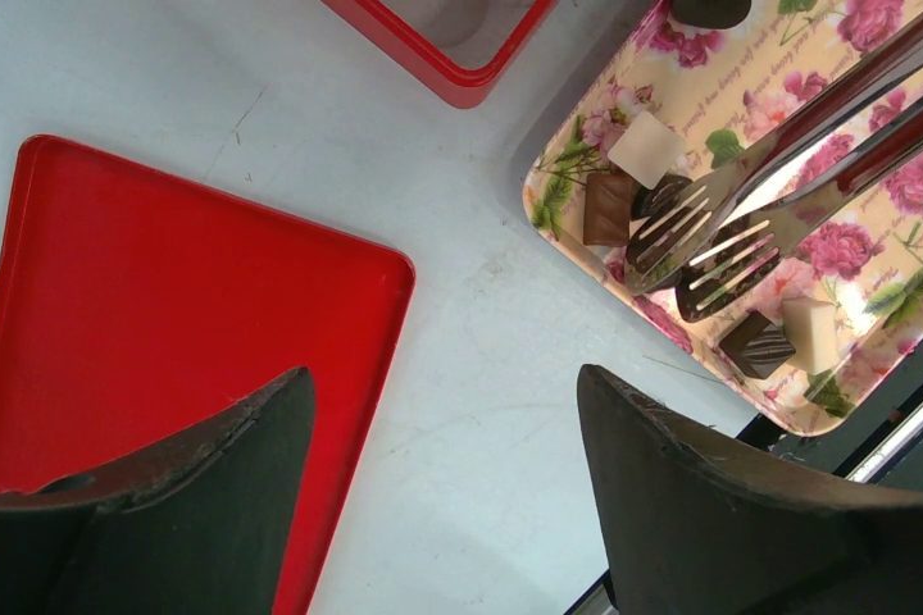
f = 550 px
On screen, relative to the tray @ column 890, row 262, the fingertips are lower.
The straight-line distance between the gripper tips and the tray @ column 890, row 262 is 10.7 inches.
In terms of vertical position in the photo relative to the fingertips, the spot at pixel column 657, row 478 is further down.
